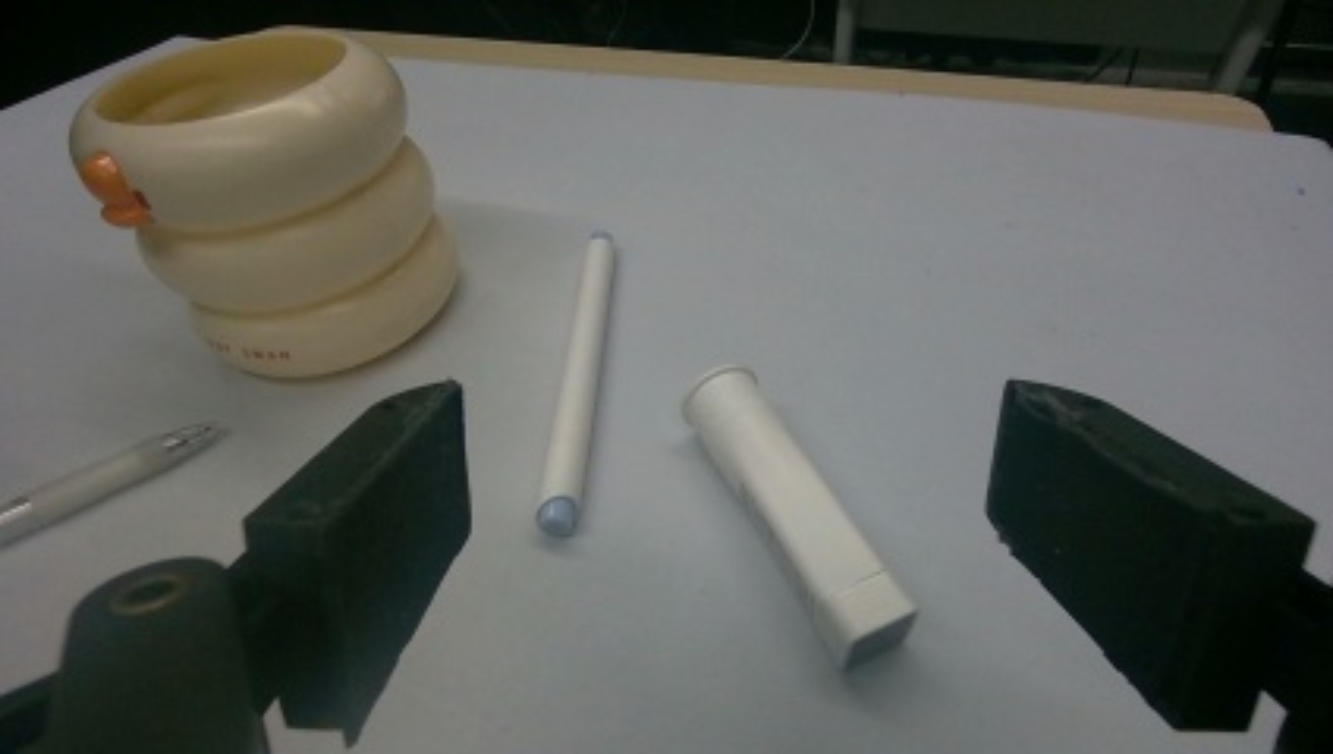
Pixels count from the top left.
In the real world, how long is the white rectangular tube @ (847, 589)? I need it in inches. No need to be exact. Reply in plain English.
around 3 inches
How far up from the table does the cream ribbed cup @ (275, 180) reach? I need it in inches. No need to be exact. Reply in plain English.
It stands 4 inches high.
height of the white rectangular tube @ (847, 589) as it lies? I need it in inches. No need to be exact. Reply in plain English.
Its top is 1 inch up.
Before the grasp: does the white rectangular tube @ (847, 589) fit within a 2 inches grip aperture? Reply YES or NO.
YES
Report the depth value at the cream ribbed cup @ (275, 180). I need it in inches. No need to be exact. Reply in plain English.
Roughly 8 inches.
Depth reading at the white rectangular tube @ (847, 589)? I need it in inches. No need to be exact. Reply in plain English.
Maybe 6 inches.
